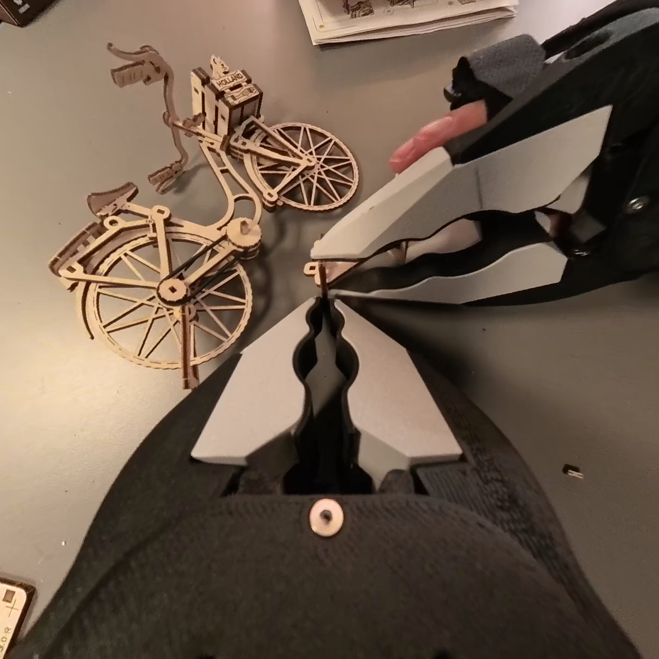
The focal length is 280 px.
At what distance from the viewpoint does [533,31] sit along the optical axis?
0.703 feet

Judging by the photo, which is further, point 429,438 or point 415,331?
point 415,331

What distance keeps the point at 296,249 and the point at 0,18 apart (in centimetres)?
33.2

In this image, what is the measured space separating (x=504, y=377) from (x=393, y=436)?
105mm

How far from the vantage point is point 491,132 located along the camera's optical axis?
8.1 cm

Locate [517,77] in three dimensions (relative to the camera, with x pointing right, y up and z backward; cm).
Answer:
(6.1, 8.2, -9.0)

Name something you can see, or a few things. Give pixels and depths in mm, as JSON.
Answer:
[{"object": "dark box", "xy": [18, 12], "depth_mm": 222}, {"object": "grey table", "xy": [71, 409], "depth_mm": 142}, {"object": "wooden bicycle model", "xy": [200, 229], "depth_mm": 137}, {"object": "instruction booklet", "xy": [403, 18], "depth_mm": 210}, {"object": "card", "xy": [12, 602], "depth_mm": 117}]

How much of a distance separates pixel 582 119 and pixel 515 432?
12.5 cm

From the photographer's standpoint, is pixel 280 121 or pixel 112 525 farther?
pixel 280 121

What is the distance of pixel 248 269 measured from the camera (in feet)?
0.534

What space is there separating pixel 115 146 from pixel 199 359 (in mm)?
180

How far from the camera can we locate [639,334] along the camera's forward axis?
14.7 cm

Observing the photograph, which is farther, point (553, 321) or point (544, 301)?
point (553, 321)

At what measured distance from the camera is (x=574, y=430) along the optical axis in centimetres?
13.4

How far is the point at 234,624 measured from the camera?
1.54 inches

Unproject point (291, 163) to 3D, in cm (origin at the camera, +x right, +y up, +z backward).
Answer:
(-2.3, 9.9, -16.4)

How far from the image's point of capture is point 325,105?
198mm

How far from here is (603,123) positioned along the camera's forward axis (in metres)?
0.078
